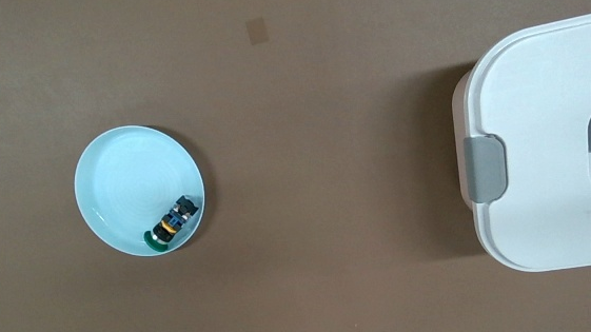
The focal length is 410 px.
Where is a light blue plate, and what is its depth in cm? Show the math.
Location: (134, 170)
Endpoints: (75, 190), (203, 190)
Apparent span = 203 - 75 = 128 px
Actual span: about 18.5 cm
Depth = focal length * actual span / apparent span = 410 * 18.5 / 128 = 59.3 cm
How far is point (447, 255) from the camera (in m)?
0.569
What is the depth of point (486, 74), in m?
0.366
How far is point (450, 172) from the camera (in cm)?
54.1
